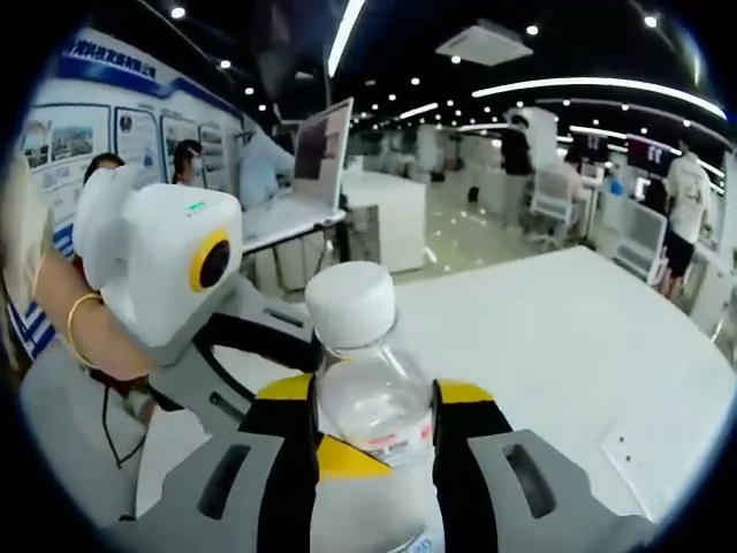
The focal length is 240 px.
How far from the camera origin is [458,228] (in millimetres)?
3026

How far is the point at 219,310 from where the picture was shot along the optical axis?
4.54 inches

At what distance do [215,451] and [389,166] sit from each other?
14.991 feet

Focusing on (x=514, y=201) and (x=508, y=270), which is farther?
(x=514, y=201)

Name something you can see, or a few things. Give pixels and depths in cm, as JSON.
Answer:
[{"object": "bottle", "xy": [374, 396], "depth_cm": 9.2}, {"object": "laptop", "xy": [324, 145], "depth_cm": 48.8}, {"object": "white table", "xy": [575, 334], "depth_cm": 30.9}]

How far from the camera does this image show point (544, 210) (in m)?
2.14

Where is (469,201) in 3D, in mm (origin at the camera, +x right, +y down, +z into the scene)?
(1637, -1223, 3826)

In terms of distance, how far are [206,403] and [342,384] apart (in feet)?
0.21

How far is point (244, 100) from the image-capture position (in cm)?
307.9

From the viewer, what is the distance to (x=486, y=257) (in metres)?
2.24

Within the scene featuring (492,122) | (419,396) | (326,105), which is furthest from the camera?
(492,122)

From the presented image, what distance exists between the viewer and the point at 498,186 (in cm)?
311.9

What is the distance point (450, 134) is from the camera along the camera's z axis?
12.390 ft

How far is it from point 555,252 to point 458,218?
9.873ft

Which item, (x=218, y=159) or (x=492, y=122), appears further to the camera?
(x=492, y=122)

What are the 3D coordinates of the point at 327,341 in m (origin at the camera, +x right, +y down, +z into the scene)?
(-0.017, 0.026, 0.089)

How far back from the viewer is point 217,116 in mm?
2605

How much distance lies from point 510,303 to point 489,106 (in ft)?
14.46
